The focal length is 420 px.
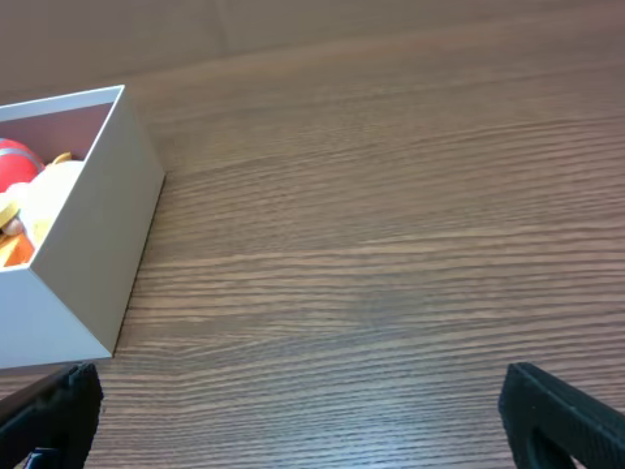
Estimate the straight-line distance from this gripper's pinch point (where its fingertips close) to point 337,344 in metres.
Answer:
0.160

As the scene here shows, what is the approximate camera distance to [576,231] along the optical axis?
28.8 cm

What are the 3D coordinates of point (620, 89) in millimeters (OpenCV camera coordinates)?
(282, -133, 395)

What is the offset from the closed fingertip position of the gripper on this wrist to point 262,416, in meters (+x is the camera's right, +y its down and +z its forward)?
(-0.023, 0.063, 0.131)

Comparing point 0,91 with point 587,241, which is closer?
point 587,241

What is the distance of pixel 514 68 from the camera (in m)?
0.448

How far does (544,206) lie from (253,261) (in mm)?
212

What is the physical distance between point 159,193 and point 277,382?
208 mm

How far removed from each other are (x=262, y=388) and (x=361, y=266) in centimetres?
10.3

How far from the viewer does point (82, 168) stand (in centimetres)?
25.1

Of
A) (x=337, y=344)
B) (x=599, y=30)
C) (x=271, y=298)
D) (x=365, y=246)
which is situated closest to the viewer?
(x=337, y=344)

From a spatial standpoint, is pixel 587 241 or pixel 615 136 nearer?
pixel 587 241

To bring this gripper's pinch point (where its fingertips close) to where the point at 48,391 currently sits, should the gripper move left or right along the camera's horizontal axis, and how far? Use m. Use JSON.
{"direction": "left", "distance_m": 0.045}

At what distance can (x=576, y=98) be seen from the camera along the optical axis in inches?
15.54

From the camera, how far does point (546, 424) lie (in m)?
0.080

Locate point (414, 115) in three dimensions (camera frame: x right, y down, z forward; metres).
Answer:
(0.098, -0.114, 0.409)

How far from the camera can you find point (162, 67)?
579 millimetres

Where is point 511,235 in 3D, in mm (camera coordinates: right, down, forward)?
(134, 0, 292)

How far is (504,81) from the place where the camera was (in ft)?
1.416

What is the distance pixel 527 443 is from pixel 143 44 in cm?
62.6

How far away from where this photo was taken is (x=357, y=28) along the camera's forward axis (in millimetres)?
560

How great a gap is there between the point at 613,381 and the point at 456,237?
0.388 ft

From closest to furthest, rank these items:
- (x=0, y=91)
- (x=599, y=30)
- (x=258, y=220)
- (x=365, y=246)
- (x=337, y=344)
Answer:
(x=337, y=344)
(x=365, y=246)
(x=258, y=220)
(x=599, y=30)
(x=0, y=91)

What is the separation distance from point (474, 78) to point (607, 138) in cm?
14.5

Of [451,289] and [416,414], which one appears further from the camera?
[451,289]

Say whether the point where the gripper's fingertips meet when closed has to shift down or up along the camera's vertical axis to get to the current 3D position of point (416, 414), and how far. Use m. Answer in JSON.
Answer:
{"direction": "down", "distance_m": 0.057}

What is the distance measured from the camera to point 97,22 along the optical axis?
536mm
